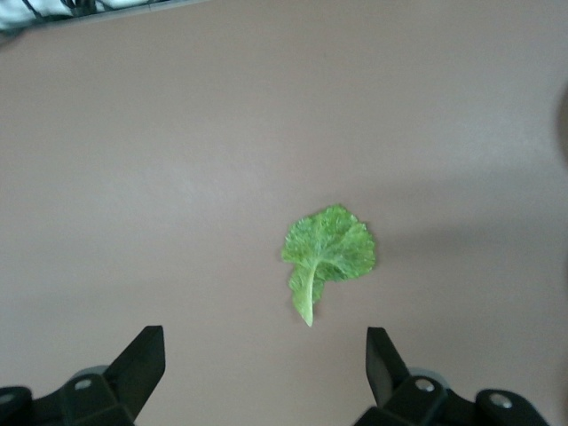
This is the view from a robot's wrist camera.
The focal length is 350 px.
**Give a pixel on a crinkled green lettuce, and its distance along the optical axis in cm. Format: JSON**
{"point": [327, 253], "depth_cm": 49}

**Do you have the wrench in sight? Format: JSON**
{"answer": false}

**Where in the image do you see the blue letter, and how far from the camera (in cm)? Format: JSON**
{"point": null, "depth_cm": null}

